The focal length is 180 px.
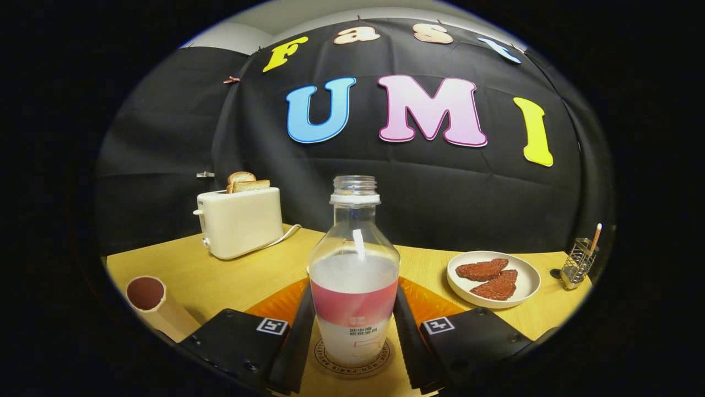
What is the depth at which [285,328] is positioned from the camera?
0.06 m

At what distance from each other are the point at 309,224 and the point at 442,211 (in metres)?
0.48

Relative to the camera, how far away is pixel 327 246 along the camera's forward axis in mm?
107

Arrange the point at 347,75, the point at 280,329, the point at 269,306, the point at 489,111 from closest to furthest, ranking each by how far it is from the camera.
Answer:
the point at 280,329
the point at 269,306
the point at 489,111
the point at 347,75

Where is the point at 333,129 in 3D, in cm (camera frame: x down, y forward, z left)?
(-30.7, 57.9, 8.6)

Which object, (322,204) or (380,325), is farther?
(322,204)

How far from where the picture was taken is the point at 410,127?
0.48m

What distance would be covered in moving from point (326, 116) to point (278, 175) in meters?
0.34

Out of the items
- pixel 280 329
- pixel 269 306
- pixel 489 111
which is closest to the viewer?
pixel 280 329

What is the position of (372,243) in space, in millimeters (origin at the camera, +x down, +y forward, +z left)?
(26, 106, -9)

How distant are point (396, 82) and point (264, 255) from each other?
0.71 m

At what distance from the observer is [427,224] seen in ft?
1.69

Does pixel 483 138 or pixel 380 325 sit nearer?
pixel 380 325

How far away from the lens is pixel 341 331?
9.6 cm

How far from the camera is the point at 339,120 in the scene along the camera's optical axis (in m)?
0.57

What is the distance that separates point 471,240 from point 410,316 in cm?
50.3

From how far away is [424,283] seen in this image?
232 millimetres

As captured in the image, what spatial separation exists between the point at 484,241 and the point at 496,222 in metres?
0.08

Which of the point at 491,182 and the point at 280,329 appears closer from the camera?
the point at 280,329

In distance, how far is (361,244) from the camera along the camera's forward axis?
103mm

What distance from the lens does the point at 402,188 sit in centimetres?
52.7

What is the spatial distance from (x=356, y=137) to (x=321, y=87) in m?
0.32

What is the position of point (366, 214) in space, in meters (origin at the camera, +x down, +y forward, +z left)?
(0.006, 0.108, -0.005)
